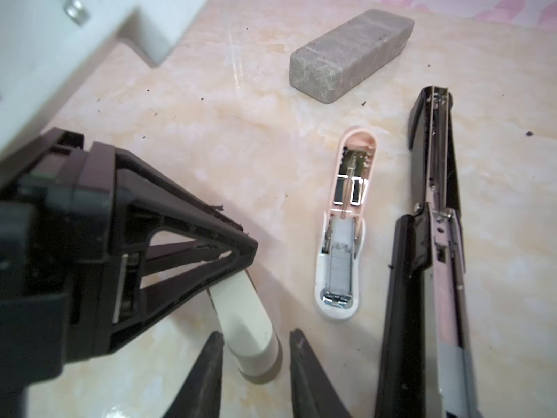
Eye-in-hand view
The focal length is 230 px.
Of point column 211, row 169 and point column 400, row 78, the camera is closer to point column 211, row 169.
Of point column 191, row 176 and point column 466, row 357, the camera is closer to point column 466, row 357.
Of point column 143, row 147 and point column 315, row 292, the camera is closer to point column 315, row 292.
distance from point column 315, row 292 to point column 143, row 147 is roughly 22 cm
